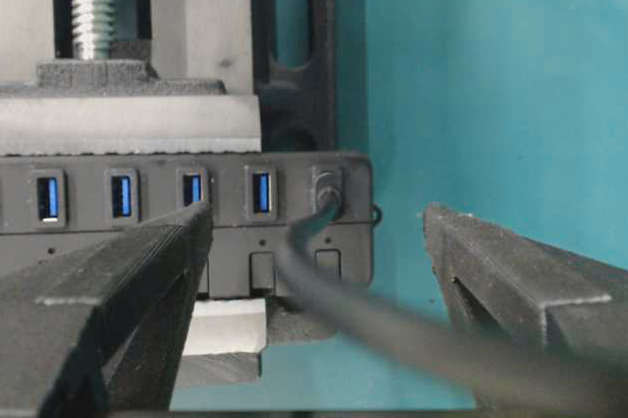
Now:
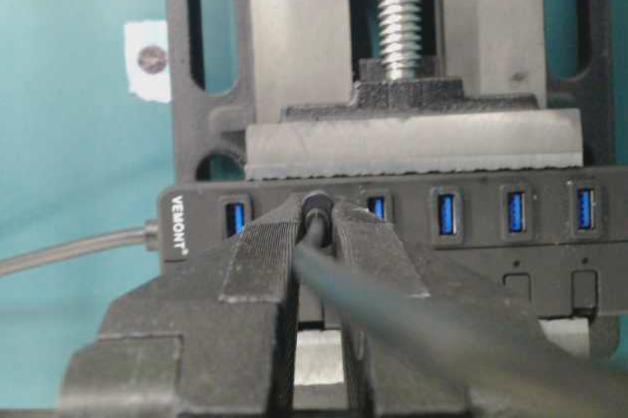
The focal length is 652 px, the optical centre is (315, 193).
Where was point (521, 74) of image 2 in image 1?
[228, 60]
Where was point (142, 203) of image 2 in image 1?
out of view
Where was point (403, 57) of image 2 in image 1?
[95, 38]
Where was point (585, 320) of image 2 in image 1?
[263, 300]
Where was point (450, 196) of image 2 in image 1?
[127, 178]
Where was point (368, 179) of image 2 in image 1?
[42, 160]
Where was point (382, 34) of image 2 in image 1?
[74, 13]
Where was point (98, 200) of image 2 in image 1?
out of view
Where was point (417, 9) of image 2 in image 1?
out of view
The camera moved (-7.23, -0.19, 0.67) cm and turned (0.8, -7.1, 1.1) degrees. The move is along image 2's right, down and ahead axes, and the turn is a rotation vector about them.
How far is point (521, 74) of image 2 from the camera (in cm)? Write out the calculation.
Same point in image 1: (228, 60)
Lens distortion: small
Without the rotation = (228, 60) rotated by (-0.8, 7.1, -1.1) degrees = (307, 72)
Shift in x = 307 - 521 = -214 px
Pixels from centre = 307 - 315 = -8 px
Depth = (focal length * move right - pixels from centre * move ahead) / shift = (652 * (-7.23) - (-8) * 0.67) / (-214) = (-4713.96 - (-5.36)) / (-214) = -4708.6 / (-214) = 22.0 cm
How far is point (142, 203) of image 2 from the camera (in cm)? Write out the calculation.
Same point in image 1: out of view, so can't triangulate
Depth ~ 24.7 cm
